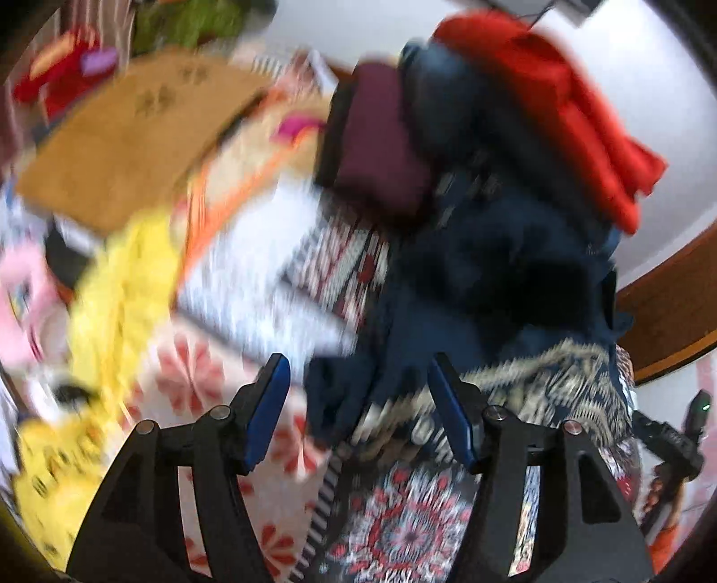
(1) How far is pixel (405, 450) located from pixel (427, 203) (metres)?
Solution: 0.156
(2) Let me check the distance from pixel (517, 138) to the red garment at pixel (560, 103). In metres, please.
Solution: 0.043
(3) Please determine whether pixel (206, 296) is closer to the camera than pixel (360, 291).
Solution: yes
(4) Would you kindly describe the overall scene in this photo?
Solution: The photo shows a cluttered heap of clothes and fabrics in many colours and patterns, seen past the two black jaws of a gripper. Folded cloth is stacked towards the top, while yellow and patterned fabrics lie to the left along with a flat brown piece. A pale wall is visible at the upper right, and another gripper-like device appears at the right edge.
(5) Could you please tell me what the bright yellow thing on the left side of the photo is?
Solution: A crumpled piece of fabric
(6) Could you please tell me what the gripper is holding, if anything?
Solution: The gripper does not appear to be holding anything, as its jaws are open with nothing gripped between them.
